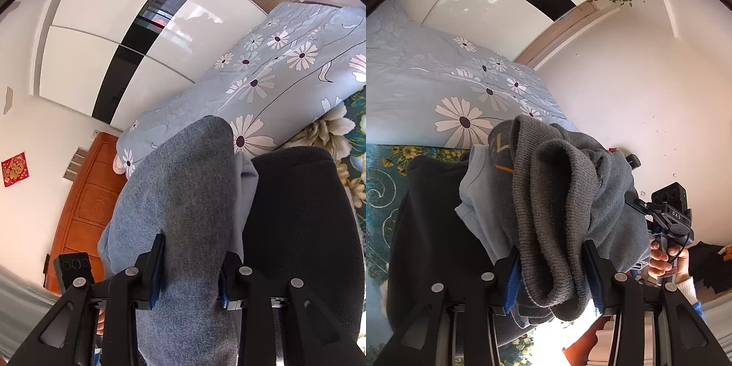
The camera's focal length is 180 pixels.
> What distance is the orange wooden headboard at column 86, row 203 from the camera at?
141 centimeters
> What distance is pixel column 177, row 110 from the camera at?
128 centimeters
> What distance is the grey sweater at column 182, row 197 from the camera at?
11 centimeters
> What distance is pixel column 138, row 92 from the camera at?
168 centimeters
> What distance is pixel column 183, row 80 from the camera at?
155 centimeters
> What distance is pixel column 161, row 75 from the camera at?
151 centimeters
